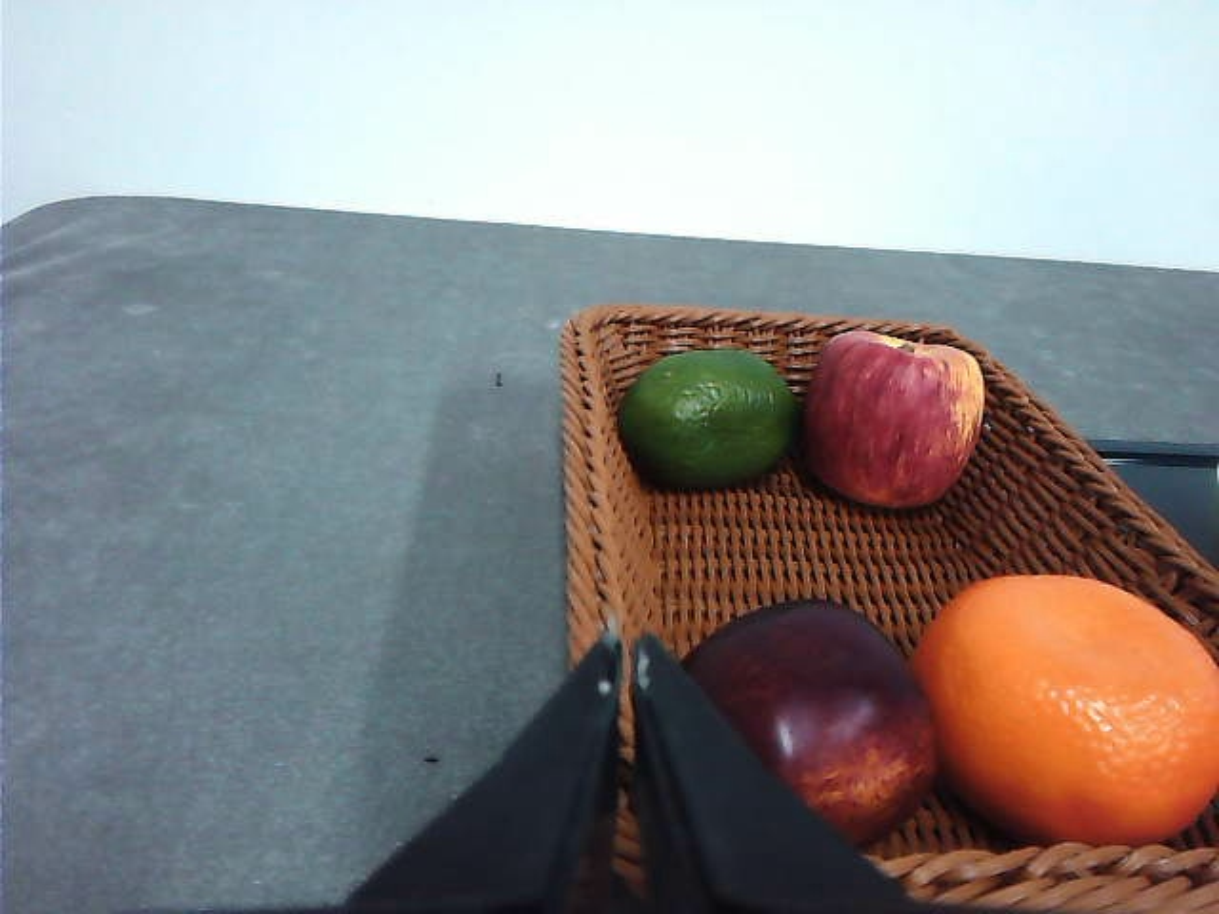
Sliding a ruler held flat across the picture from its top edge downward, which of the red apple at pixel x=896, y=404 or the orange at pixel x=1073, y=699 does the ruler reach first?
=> the red apple
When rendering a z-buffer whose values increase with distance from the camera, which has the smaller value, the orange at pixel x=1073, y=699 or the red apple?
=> the orange
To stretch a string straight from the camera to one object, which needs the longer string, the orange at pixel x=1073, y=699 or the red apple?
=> the red apple
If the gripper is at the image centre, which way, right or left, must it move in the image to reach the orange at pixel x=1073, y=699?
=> right
